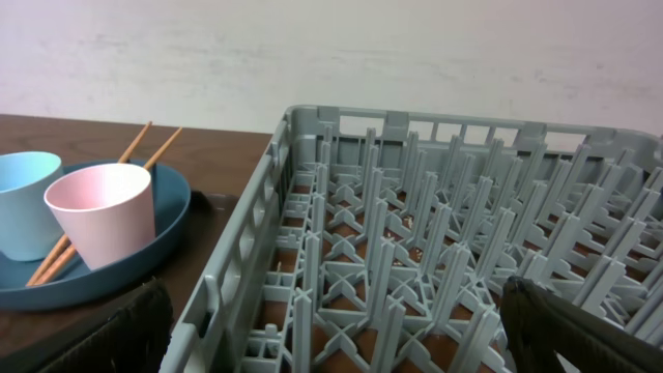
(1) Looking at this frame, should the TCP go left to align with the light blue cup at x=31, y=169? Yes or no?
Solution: yes
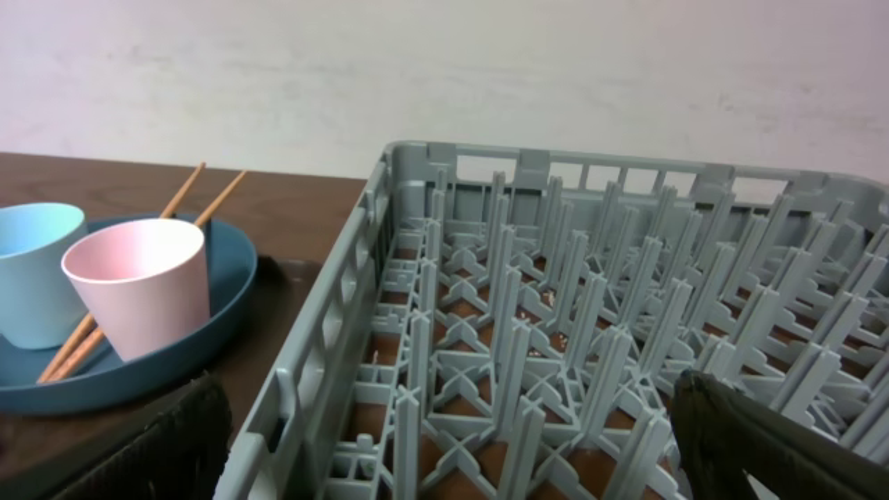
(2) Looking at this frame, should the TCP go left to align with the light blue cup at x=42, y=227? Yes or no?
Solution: yes
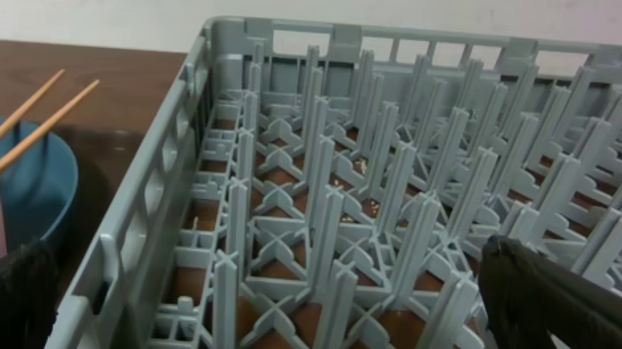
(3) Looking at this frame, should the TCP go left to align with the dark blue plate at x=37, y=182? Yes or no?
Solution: yes
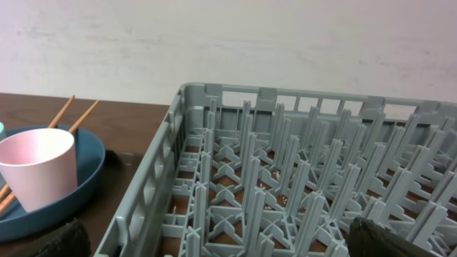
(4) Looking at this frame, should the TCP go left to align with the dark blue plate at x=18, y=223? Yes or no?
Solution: yes
